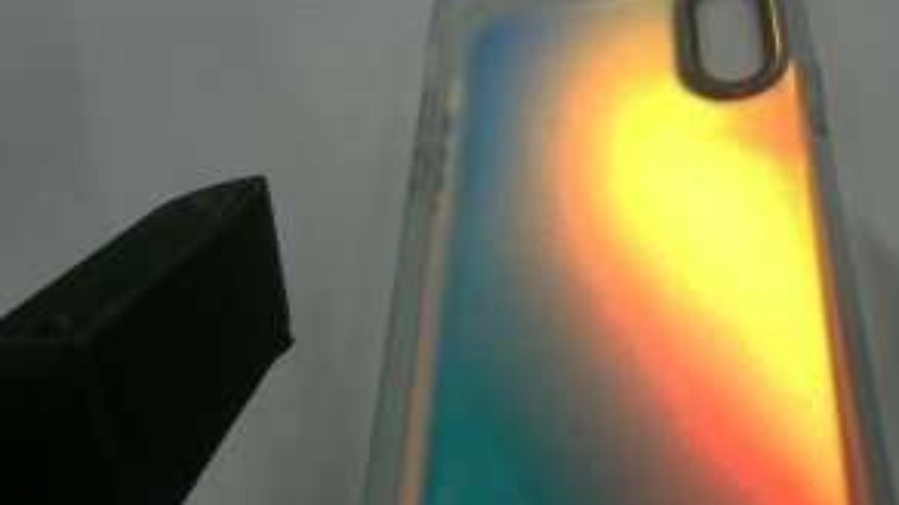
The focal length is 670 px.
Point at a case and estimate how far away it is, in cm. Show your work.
Location: (641, 309)
Edge pixels: (398, 252), (848, 252)
Size in pixels = 848 - 398 = 450 px
Actual size ≈ 8.0 cm
Depth = focal length * actual size / size in pixels = 670 * 8.0 / 450 = 11.9 cm
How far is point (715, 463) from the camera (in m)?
0.099
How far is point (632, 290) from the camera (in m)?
0.115
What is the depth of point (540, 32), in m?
0.147
